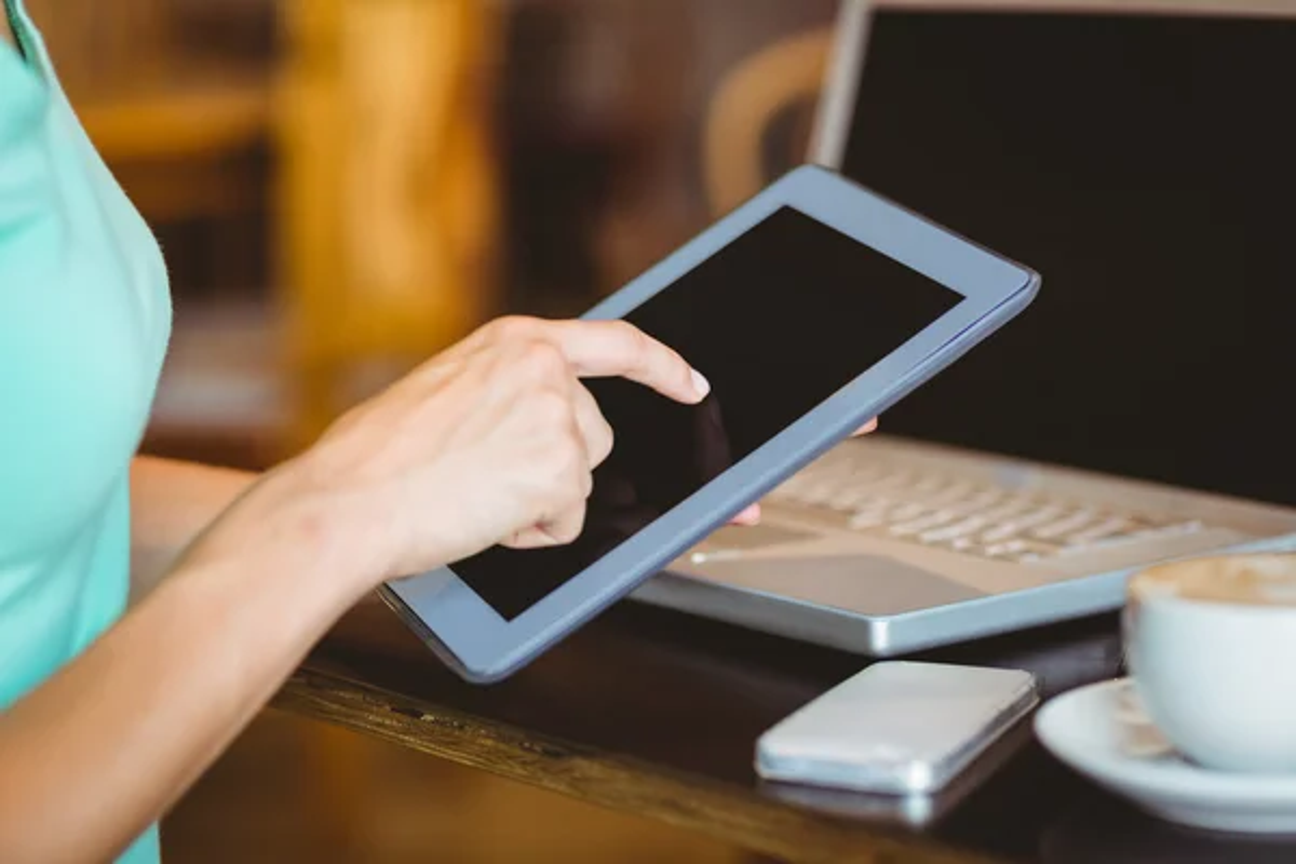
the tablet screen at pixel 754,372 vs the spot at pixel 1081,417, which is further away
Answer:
The spot at pixel 1081,417
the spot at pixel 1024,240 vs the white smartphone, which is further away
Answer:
The spot at pixel 1024,240
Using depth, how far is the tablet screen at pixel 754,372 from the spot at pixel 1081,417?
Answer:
26.9 centimetres
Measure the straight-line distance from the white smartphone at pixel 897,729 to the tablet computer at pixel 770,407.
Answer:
12.0 centimetres
